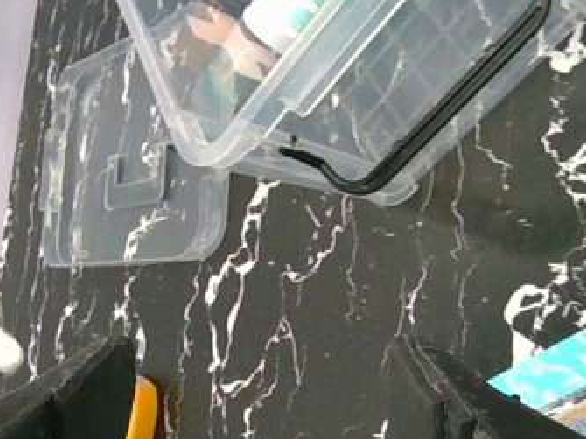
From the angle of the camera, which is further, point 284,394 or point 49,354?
point 49,354

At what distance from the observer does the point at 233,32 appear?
1.219 ft

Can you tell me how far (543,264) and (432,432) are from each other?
20.5cm

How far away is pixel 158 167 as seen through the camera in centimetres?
50.8

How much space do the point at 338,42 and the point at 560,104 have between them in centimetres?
12.1

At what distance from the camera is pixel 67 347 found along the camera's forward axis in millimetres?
575

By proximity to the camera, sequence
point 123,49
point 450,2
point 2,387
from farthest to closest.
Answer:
point 2,387, point 123,49, point 450,2

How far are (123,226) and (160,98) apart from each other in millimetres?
256

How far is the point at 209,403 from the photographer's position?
43.3 centimetres

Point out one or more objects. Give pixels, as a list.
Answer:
- box (436, 37)

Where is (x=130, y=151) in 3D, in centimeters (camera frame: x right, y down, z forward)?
(-12.7, -5.2, 54.2)

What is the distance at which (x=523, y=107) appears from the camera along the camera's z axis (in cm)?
30.9

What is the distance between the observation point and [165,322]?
0.478 meters

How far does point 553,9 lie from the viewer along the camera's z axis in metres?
0.288

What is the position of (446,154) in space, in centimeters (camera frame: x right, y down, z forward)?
(7.4, -3.1, 33.3)

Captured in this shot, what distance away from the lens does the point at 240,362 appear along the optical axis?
1.367ft

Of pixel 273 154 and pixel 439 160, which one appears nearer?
pixel 273 154

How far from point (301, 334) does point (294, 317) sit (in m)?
0.012
